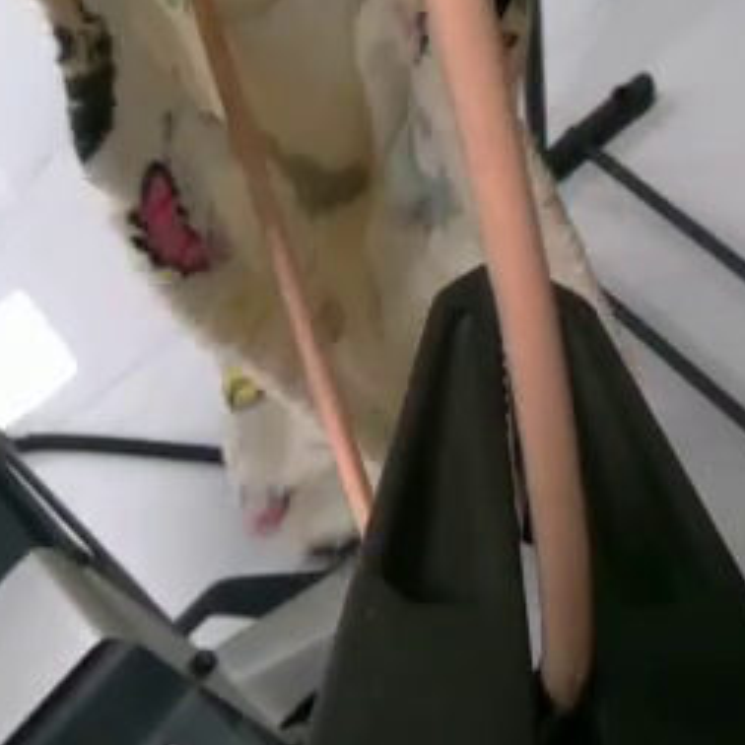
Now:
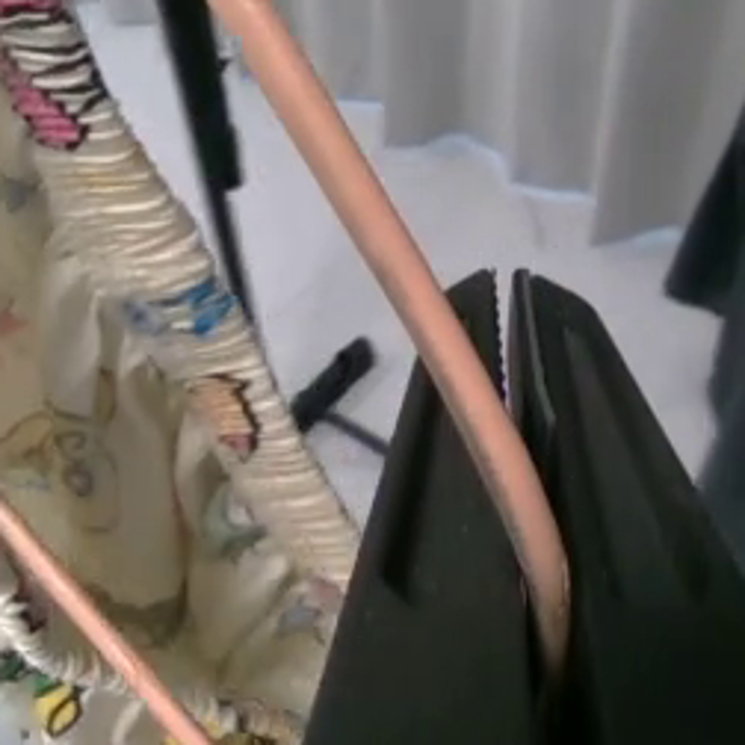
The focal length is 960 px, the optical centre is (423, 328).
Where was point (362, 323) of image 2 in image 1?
[647, 57]
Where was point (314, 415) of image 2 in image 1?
[582, 155]
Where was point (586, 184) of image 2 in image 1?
out of view
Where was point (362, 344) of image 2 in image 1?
[644, 80]
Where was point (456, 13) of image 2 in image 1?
out of view
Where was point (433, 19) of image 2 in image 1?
out of view
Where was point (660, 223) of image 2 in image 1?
out of view
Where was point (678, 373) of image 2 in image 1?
out of view
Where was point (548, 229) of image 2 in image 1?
out of view
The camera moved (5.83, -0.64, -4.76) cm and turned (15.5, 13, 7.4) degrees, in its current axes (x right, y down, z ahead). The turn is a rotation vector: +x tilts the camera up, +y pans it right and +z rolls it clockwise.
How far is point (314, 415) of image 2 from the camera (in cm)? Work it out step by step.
Same point in image 1: (582, 155)
Lens distortion: small
Without the rotation = (582, 155) rotated by (-15.5, -13, -7.4) degrees = (355, 413)
Shift in x = 355 - 314 = 41 px
Pixels from centre = 355 - 423 = -68 px
Depth = (focal length × move right - pixels from centre × move ahead) / shift = (960 × 5.83 - (-68) × (-4.76)) / 41 = (5596.8 - 323.68) / 41 = 5273.12 / 41 = 128.6 cm
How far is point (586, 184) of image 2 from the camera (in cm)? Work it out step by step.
Same point in image 1: out of view, so can't triangulate
Depth by eye ≈ 157.7 cm
